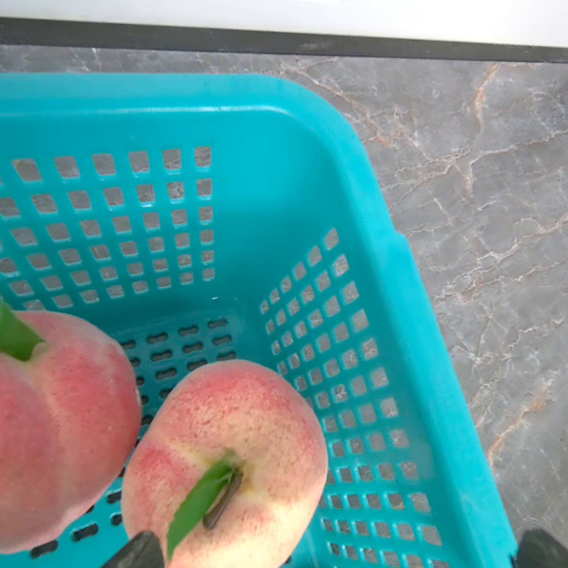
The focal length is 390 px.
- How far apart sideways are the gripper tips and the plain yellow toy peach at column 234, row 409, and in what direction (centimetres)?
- 3.6 centimetres to the left
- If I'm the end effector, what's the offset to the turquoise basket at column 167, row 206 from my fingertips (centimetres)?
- 6.6 centimetres to the left / 5.7 centimetres up / 9.4 centimetres forward
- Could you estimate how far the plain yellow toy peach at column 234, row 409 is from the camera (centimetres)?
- 13.8 centimetres
